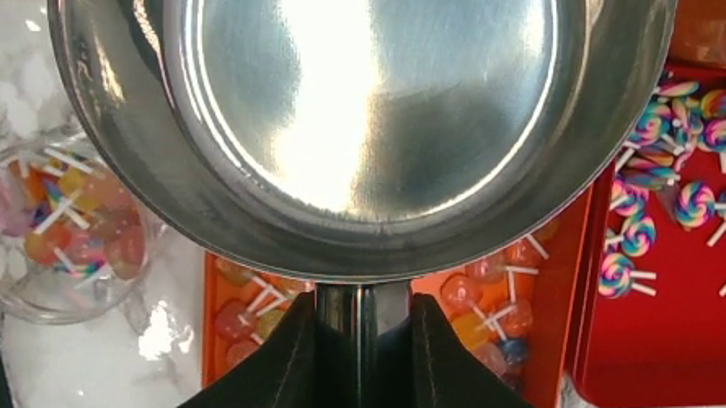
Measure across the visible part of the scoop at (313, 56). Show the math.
True span ≈ 11.1 cm
Edges: (57, 56), (664, 56)
Span in pixels = 664 - 57 = 607 px
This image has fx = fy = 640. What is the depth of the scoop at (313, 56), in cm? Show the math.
Distance from the camera = focal length · true span / span in pixels = 640 · 11.1 / 607 = 11.7 cm
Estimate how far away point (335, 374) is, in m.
0.096
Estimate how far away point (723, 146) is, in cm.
36.9
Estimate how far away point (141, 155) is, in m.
0.114
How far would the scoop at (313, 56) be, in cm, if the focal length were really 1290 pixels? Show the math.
Distance from the camera = focal length · true span / span in pixels = 1290 · 11.1 / 607 = 23.6 cm
